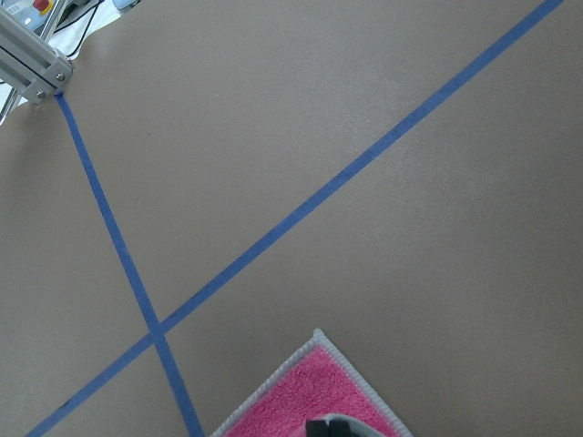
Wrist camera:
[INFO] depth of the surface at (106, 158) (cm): 43.0
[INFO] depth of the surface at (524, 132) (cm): 26.3
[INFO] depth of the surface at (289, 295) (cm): 28.5
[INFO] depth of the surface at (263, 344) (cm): 27.8
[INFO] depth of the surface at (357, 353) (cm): 25.1
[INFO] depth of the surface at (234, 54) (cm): 41.2
